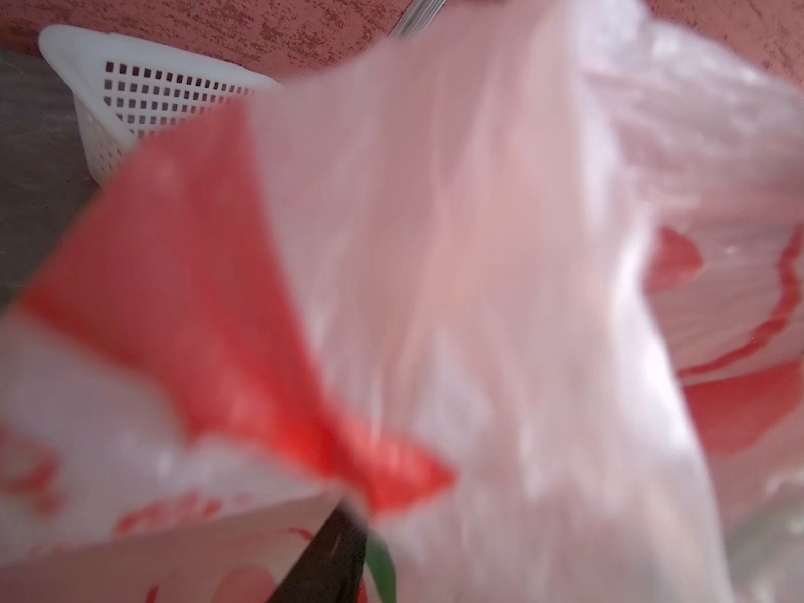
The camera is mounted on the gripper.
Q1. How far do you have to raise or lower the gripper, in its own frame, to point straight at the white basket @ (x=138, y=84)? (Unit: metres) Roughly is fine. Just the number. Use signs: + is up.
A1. 0.11

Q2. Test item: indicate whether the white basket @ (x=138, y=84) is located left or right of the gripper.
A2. left

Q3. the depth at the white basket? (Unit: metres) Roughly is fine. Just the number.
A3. 0.32

